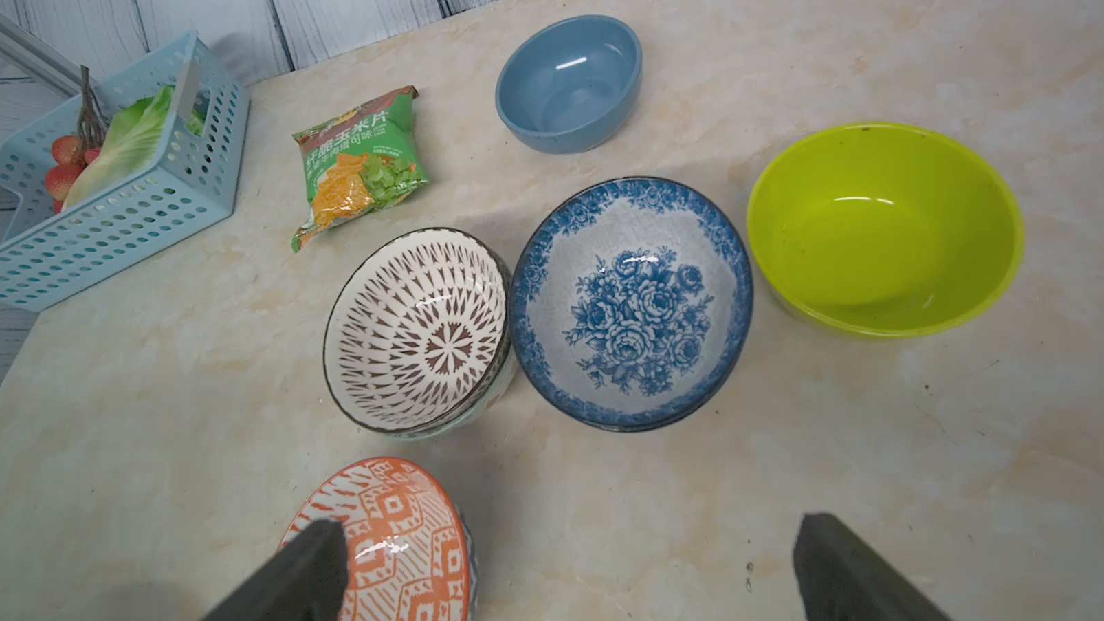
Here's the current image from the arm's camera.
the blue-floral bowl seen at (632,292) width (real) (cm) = 11.5
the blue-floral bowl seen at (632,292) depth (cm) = 26.1
